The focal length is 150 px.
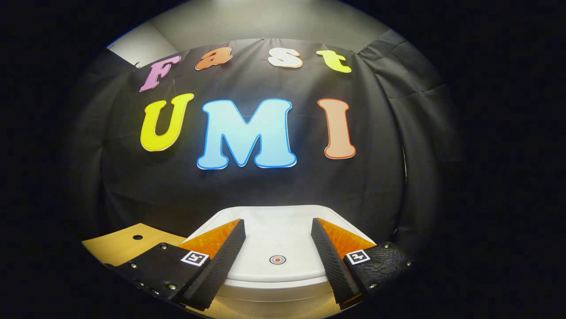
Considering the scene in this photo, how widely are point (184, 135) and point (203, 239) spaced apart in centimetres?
50.7

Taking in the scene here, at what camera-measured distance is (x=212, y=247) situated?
0.085m

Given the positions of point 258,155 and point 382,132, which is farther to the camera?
point 382,132

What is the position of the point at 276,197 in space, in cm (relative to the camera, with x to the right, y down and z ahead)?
(-1.6, 13.5, 47.5)

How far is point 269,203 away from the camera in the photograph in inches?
18.54

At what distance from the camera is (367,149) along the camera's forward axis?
53.8 centimetres

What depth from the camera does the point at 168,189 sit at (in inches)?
16.38

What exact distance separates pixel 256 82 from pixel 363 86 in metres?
0.568

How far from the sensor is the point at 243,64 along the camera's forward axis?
509 mm

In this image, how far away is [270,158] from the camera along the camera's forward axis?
1.575ft

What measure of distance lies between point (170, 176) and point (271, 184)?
402mm

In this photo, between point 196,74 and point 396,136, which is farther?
point 396,136

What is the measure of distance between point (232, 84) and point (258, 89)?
119 millimetres

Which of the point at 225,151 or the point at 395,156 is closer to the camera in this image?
the point at 225,151

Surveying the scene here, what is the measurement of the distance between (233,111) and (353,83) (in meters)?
0.629

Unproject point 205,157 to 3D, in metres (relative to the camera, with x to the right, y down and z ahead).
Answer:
(-0.266, -0.022, 0.447)

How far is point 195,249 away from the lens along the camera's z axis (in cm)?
7.3

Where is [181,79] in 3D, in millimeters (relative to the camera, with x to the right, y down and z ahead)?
(-509, -489, 457)

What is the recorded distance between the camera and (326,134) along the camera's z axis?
523mm

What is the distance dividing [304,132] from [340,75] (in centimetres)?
46.3

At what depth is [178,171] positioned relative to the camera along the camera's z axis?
16.92 inches
